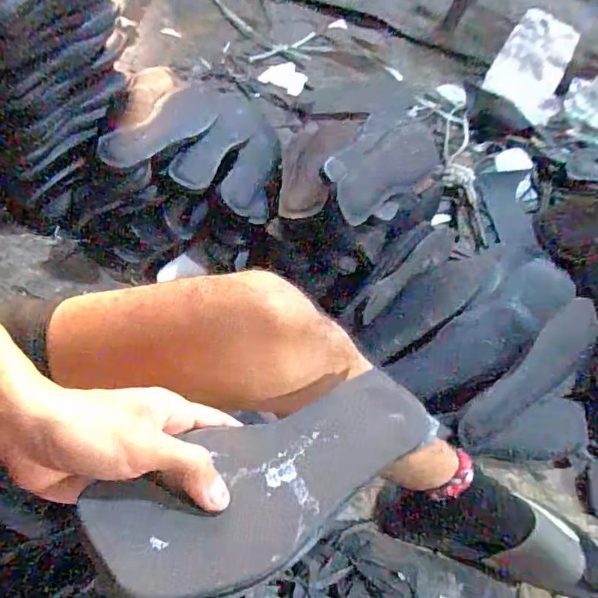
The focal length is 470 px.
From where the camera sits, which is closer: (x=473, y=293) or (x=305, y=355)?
(x=305, y=355)

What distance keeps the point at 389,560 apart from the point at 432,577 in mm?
57

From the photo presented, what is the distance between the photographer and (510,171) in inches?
39.97

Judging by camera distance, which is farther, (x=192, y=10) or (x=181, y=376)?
(x=192, y=10)

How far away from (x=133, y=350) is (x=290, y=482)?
0.139 meters

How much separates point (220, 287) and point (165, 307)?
0.137ft

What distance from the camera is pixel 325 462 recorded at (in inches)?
11.26

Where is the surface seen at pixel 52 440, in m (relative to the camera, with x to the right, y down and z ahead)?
(-0.129, 0.074, 0.215)

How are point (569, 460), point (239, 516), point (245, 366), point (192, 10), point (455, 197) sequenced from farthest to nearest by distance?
point (192, 10) → point (455, 197) → point (569, 460) → point (245, 366) → point (239, 516)

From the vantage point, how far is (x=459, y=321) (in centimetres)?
72.4

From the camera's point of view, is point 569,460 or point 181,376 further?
point 569,460

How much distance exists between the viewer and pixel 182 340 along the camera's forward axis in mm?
311

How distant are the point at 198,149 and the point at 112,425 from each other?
568 millimetres

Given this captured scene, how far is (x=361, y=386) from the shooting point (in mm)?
342

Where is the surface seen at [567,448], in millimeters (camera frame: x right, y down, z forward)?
(355, 214, 718)

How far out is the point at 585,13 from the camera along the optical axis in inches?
50.26

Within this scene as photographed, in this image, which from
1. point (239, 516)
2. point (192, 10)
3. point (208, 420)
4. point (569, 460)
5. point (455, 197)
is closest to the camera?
point (239, 516)

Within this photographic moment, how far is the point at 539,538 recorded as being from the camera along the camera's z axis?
58.6 centimetres

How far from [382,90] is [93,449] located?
108.1 centimetres

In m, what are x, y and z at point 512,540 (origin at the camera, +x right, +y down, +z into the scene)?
(0.241, 0.291, 0.589)

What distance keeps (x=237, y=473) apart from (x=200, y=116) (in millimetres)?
638

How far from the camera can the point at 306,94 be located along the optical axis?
107.0cm

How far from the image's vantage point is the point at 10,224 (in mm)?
735
